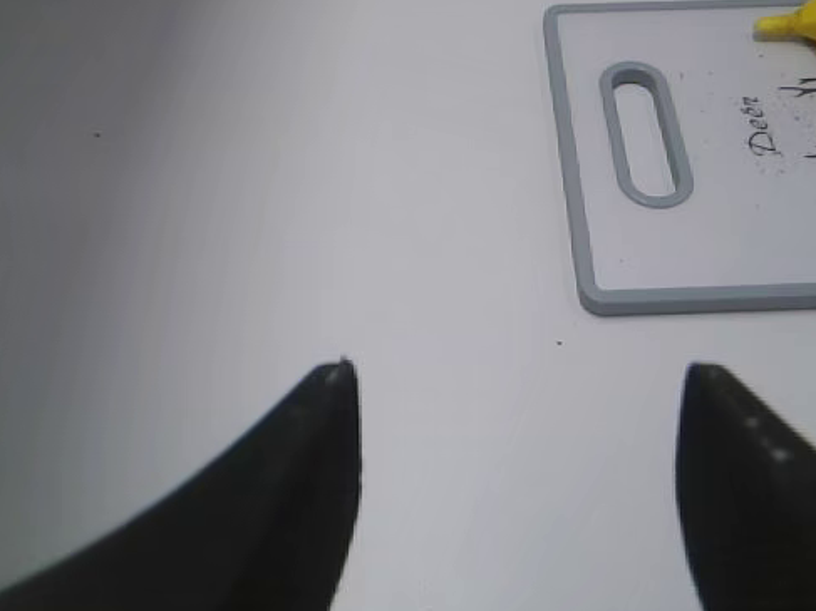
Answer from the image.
**Question:** Is the board near x=568, y=164 less than 10 centimeters from the gripper's fingertips?
**Answer:** no

